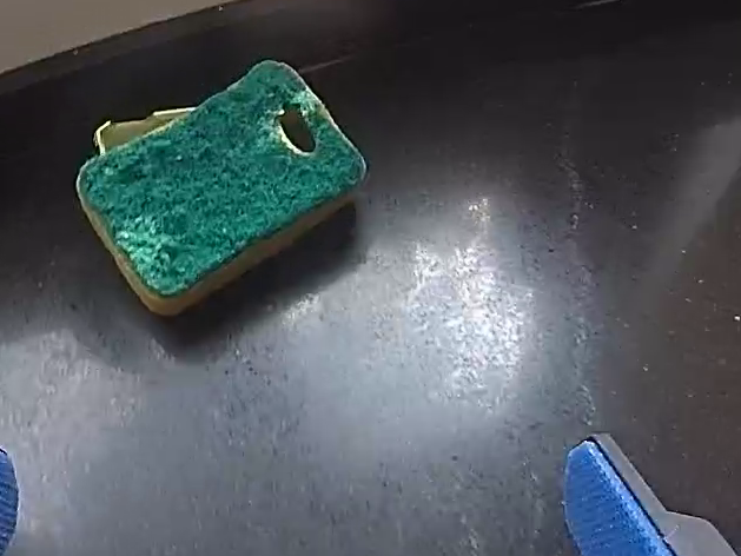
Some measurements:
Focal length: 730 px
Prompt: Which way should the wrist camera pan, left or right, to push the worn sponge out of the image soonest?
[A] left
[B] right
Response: B

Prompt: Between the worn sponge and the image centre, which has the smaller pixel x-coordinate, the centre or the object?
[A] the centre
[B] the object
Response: B

